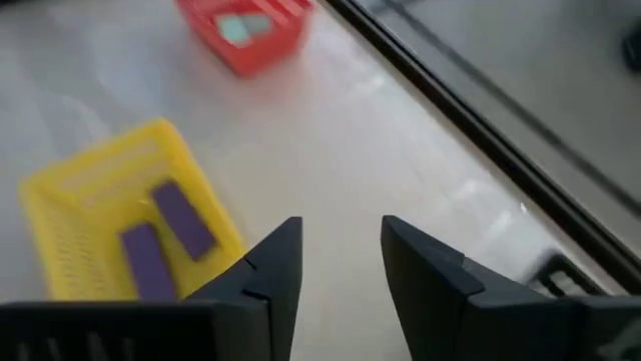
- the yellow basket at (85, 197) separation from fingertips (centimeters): 25.7
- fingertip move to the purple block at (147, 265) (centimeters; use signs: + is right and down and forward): (-14.2, 9.4, 11.4)
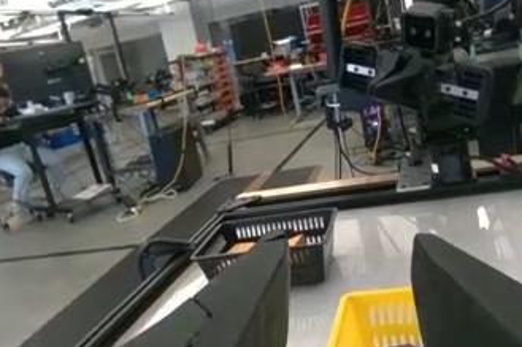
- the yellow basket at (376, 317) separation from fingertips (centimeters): 34.1
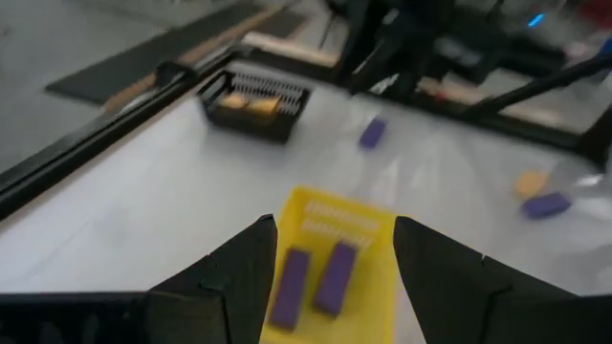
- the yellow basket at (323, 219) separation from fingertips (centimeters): 24.7
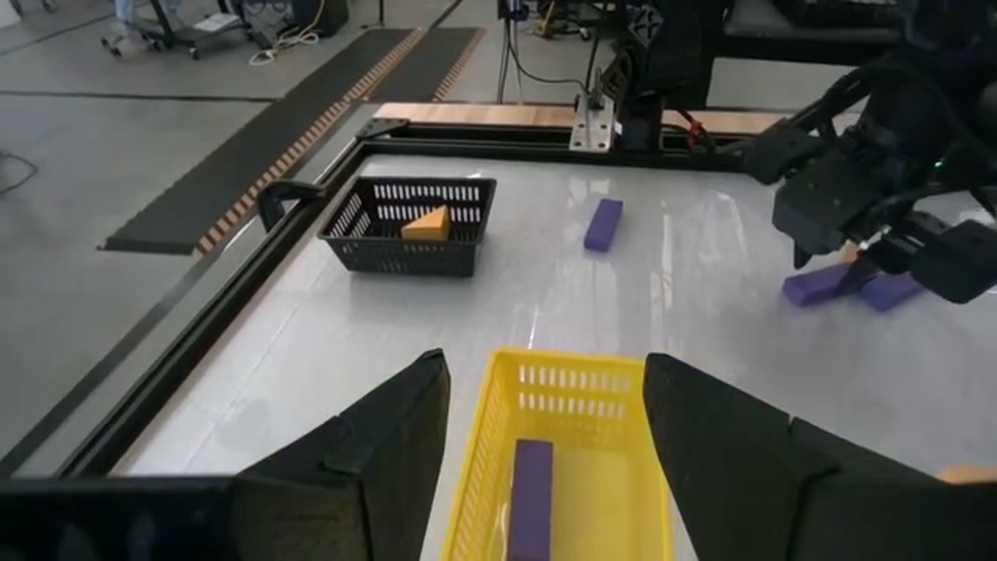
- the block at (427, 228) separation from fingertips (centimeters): 44.7
